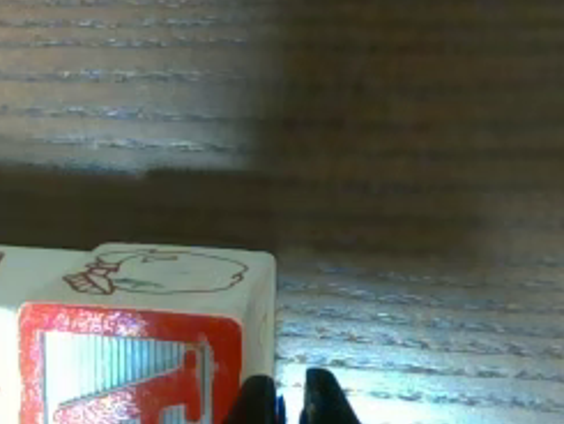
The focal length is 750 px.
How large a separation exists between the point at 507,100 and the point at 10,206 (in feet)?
0.271

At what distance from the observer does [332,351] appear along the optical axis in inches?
4.88

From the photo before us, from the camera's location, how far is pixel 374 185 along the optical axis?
0.386 feet

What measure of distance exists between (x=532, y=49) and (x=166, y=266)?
0.209 ft

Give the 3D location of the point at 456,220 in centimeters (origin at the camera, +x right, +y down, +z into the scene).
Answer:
(2.7, 0.1, 11.7)

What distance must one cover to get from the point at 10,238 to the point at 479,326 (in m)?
0.079

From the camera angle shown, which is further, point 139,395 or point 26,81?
point 26,81

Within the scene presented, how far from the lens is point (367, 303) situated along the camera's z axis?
12.2 cm

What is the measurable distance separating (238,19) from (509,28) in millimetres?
41

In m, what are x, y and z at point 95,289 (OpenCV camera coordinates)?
(-0.025, 0.010, 0.103)

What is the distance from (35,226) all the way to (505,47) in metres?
0.081

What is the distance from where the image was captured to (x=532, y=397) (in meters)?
0.122

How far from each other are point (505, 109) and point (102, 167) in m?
0.065

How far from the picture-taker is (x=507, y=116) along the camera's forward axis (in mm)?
113

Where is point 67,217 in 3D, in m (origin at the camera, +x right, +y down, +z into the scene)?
(-0.036, 0.001, 0.125)

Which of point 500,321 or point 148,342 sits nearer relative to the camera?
point 148,342

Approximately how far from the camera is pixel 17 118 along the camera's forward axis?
12.3 cm

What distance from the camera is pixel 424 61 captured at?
0.113 m

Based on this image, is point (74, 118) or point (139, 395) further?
point (74, 118)

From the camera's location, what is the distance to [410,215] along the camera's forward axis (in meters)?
0.118

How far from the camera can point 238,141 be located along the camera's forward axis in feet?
0.391
